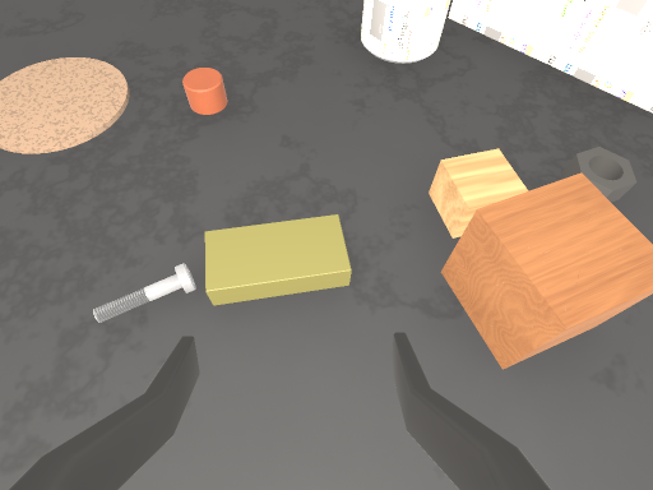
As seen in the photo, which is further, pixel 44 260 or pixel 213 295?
pixel 44 260

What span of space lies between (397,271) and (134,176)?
176mm

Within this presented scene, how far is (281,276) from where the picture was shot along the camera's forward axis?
19.5 centimetres

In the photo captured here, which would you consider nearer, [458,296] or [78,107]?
[458,296]

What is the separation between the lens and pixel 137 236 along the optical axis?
0.227m

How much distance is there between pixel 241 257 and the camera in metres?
0.201

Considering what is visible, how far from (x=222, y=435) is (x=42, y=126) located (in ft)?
0.791

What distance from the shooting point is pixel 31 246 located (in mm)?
222

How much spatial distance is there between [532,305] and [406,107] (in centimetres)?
18.8

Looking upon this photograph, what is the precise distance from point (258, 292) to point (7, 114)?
0.233m

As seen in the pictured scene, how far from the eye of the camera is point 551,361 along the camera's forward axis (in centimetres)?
19.4

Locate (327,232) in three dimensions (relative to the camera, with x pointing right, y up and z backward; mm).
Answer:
(0, 7, -210)

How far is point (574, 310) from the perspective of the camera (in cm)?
14.6

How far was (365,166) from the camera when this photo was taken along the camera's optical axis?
260mm

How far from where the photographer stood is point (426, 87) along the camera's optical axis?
0.305 meters

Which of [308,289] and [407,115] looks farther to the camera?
[407,115]

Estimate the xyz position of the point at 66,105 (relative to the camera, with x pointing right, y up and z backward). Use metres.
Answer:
(-0.186, 0.100, -0.280)
